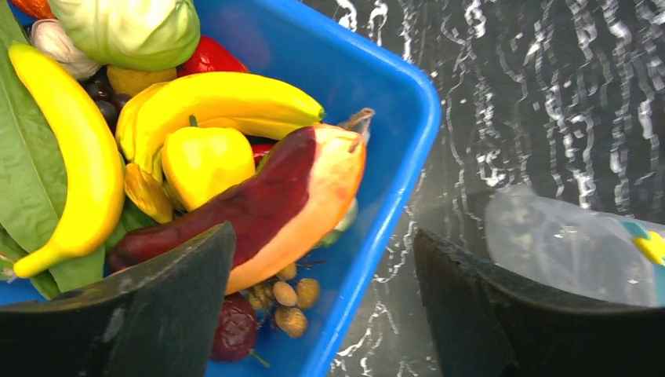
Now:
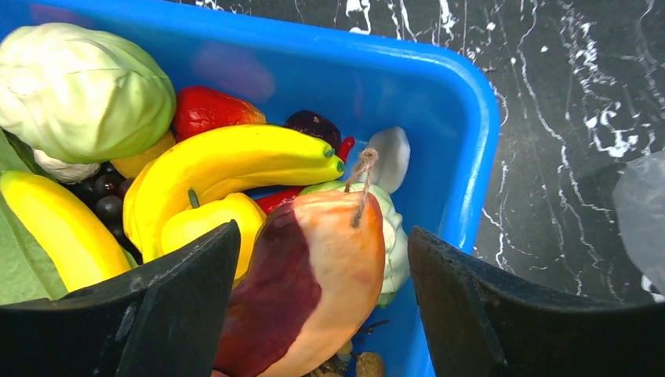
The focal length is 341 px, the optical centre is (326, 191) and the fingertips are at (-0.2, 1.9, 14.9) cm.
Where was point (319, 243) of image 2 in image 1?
[323, 158]
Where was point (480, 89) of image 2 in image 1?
[431, 102]
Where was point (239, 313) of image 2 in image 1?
[237, 206]
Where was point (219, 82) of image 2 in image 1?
[228, 40]
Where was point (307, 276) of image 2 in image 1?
[303, 185]
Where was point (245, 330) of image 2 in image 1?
[234, 224]
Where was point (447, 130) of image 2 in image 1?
[399, 131]
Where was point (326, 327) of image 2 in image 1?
[299, 233]
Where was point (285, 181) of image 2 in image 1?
[271, 133]
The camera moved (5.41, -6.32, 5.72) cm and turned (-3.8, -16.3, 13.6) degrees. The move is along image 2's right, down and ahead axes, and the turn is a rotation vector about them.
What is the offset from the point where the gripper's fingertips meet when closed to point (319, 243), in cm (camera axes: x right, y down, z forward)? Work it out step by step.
In image 1: (323, 158)
Lens distortion: small
With the camera's turn undone = (323, 158) rotated by (3.8, 16.3, -13.6) degrees = (411, 123)
Disparity in y = 123 − 243 = -120 px
Pixels from centre = 123 − 191 = -68 px
Depth = (focal length × move down − pixels from centre × move ahead) ÷ disparity = (341 × (-6.32) − (-68) × 5.72) ÷ (-120) = (-2155.12 − (-388.96)) ÷ (-120) = -1766.16 ÷ (-120) = 14.7 cm
Right of the camera = (x − centre x) × depth ÷ focal length = (319 − 326) × 14.7 ÷ 341 = -0.3 cm
Down from the camera = (y − centre y) × depth ÷ focal length = (243 − 191) × 14.7 ÷ 341 = 2.2 cm
Offset = (right, down, depth) − fingertips = (-0.3, 2.2, 14.7) − (-0.2, 1.9, 14.9) = (-0.1, 0.3, -0.2) cm
Is that point where the fingertips would close? yes
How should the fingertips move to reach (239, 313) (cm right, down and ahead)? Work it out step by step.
In image 1: (237, 206)
Lens distortion: small
With the camera's turn undone = (237, 206) rotated by (3.8, 16.3, -13.6) degrees = (338, 192)
Disparity in y = 192 − 313 = -121 px
Pixels from centre = 192 − 191 = 1 px
Depth = (focal length × move down − pixels from centre × move ahead) ÷ disparity = (341 × (-6.32) − 1 × 5.72) ÷ (-121) = (-2155.12 − 5.72) ÷ (-121) = -2160.84 ÷ (-121) = 17.9 cm
Right of the camera = (x − centre x) × depth ÷ focal length = (239 − 326) × 17.9 ÷ 341 = -4.6 cm
Down from the camera = (y − centre y) × depth ÷ focal length = (313 − 191) × 17.9 ÷ 341 = 6.4 cm
Offset = (right, down, depth) − fingertips = (-4.6, 6.4, 17.9) − (-0.2, 1.9, 14.9) = (-4.4, 4.5, 3.0) cm
Is that point where the fingertips would close? no
